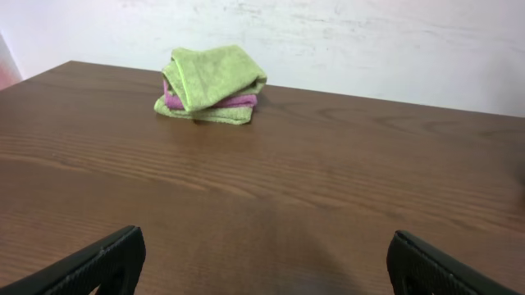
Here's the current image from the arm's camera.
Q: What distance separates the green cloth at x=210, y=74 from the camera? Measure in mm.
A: 441 millimeters
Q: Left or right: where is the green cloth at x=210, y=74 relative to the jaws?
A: left
